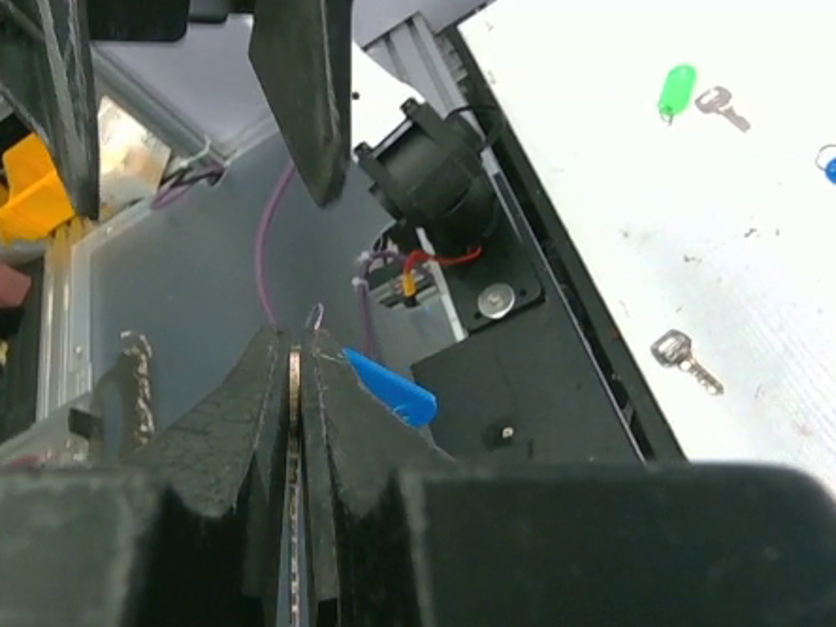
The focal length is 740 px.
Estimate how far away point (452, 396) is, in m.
0.576
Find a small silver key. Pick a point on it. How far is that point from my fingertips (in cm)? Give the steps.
Where the fingertips would meet: at (294, 341), depth ≈ 14.9 cm
Small silver key: at (675, 345), depth ≈ 50.4 cm
Forward = object depth - fingertip depth = 50.4 - 14.9 = 35.5 cm
Right of the fingertips ≈ 25.3 cm
Down from the fingertips ≈ 4.8 cm
Straight-line distance = √(forward² + right² + down²) = √(35.5² + 25.3² + 4.8²) = 43.9 cm
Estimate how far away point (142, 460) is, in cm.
8.0
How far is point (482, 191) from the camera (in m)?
0.585
